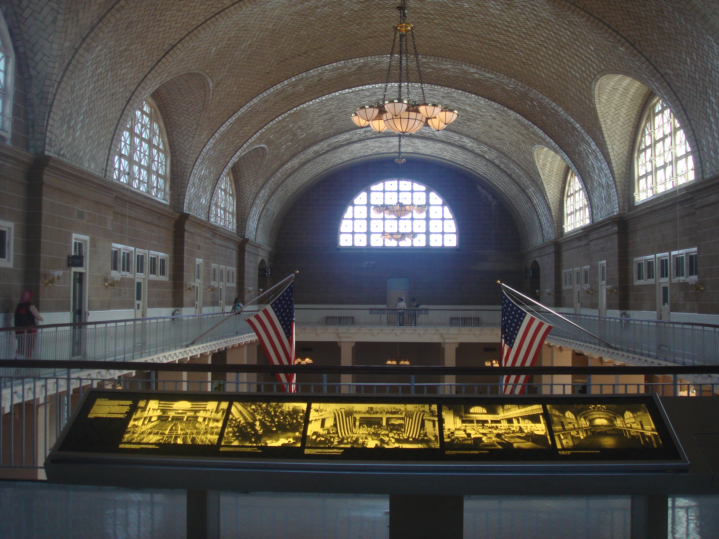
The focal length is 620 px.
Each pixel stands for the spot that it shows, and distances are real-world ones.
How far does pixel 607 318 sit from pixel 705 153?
500 cm

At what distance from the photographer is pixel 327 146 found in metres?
31.5

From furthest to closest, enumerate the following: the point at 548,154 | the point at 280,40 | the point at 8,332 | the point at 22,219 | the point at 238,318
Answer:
the point at 548,154 → the point at 238,318 → the point at 280,40 → the point at 22,219 → the point at 8,332

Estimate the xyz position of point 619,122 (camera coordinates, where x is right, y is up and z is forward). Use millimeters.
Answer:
(8418, 4776, 20047)

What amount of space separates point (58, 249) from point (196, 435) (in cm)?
1172

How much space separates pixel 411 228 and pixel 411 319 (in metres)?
9.25

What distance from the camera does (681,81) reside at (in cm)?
1525

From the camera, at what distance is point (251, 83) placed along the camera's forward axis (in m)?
20.7

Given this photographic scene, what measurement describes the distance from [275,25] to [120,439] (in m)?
16.3

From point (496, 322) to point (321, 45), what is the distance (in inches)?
578

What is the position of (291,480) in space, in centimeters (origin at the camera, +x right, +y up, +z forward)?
(-40, -123, 360)

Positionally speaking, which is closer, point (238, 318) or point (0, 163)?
point (0, 163)

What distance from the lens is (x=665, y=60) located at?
600 inches

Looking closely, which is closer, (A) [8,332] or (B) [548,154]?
(A) [8,332]

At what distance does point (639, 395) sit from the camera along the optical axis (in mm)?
4117

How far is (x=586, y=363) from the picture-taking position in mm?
27422

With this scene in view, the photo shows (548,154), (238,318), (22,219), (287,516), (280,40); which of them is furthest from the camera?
(548,154)

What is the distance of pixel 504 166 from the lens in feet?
103

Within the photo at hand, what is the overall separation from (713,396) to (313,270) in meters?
32.3

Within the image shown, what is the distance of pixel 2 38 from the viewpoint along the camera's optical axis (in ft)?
41.2

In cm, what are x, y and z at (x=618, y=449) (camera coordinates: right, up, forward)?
(159, -111, 379)

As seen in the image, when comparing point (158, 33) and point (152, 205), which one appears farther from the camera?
point (152, 205)

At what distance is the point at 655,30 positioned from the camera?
14.7 metres
